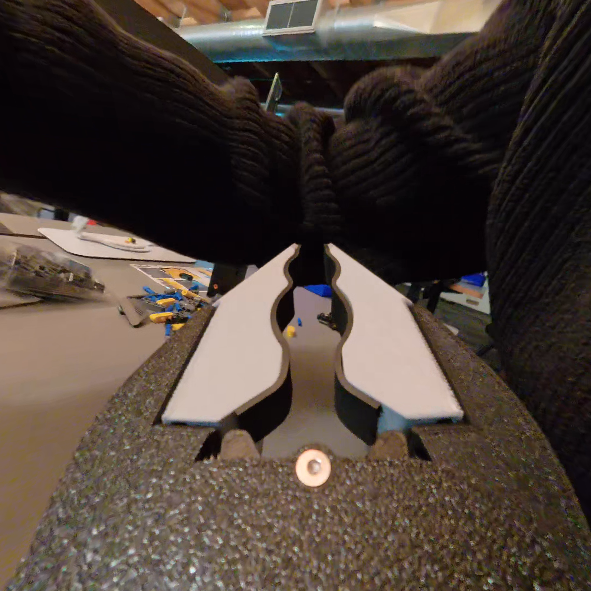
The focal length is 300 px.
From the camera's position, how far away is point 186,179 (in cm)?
15.6

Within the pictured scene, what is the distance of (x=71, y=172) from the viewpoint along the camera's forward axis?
136 mm

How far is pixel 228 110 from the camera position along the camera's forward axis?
159 millimetres

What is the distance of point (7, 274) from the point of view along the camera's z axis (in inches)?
10.97

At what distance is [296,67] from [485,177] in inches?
225.80

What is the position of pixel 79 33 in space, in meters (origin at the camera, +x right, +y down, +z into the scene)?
(-0.084, -0.103, 0.116)

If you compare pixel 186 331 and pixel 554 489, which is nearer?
pixel 554 489

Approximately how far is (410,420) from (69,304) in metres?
0.365

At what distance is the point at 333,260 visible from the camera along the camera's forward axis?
119 millimetres

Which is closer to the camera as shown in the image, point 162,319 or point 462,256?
point 462,256

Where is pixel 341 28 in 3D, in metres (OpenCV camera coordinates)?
(0.438, -2.506, 2.604)

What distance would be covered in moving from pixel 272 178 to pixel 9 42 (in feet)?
0.372

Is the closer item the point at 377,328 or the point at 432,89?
the point at 377,328

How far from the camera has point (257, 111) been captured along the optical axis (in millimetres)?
173

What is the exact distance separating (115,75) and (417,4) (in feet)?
11.055

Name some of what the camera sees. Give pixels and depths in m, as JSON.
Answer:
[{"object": "white plate", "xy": [114, 241], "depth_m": 0.578}, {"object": "grey table", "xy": [36, 384], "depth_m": 0.210}]

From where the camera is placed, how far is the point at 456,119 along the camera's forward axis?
0.167m

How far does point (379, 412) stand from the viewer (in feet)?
0.219
